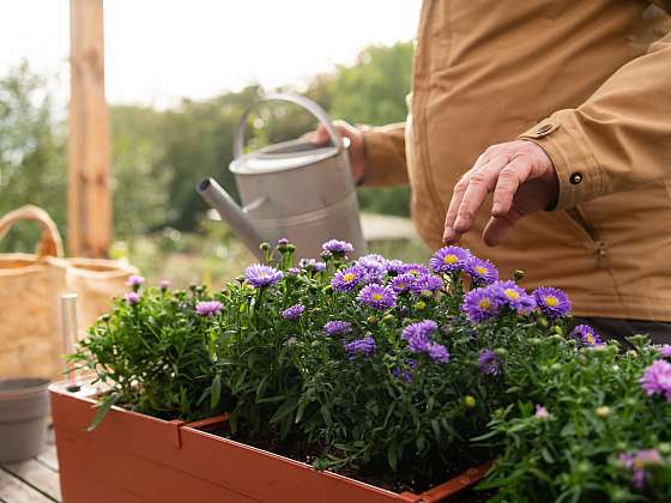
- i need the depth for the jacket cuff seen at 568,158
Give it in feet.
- 5.3ft
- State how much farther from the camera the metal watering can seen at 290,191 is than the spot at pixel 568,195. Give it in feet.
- 1.8ft
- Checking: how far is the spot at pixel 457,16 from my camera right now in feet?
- 6.4ft
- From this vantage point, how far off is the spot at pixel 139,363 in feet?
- 6.2ft
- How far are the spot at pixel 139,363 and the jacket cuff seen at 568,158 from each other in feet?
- 2.5ft
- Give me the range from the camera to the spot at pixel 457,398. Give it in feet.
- 4.9ft
